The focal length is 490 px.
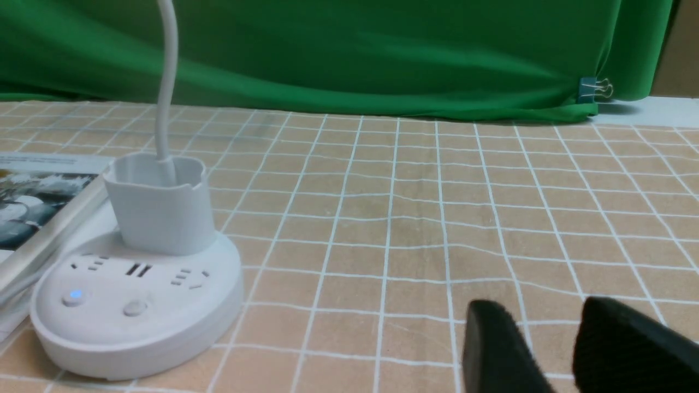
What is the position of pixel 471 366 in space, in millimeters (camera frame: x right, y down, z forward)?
(20, 28, 88)

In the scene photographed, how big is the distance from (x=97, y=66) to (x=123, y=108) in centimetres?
5.9

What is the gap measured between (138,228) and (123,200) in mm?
23

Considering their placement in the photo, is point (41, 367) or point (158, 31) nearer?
point (41, 367)

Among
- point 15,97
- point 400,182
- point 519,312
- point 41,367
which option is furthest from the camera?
point 15,97

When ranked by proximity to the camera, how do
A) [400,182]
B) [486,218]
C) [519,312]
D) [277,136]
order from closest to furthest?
[519,312]
[486,218]
[400,182]
[277,136]

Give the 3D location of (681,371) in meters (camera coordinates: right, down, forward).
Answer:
(0.053, 0.028, 0.083)

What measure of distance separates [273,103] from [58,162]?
0.279m

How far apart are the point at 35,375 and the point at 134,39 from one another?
0.475 metres

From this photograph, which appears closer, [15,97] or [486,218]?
[486,218]

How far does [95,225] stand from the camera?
0.417 meters

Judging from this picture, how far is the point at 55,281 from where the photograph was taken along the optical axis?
332 millimetres

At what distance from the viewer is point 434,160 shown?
1.832ft

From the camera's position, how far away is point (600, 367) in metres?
0.100

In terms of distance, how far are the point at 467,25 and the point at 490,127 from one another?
0.427 ft

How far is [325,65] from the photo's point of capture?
0.649 m

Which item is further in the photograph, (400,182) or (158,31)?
(158,31)

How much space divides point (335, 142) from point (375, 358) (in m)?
0.329

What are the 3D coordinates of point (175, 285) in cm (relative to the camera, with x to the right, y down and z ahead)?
(-12.2, 5.3, 32.9)

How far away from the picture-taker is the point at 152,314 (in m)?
0.307

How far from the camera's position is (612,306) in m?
0.102

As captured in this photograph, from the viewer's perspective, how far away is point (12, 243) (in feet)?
1.181

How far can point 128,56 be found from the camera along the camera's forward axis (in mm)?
644
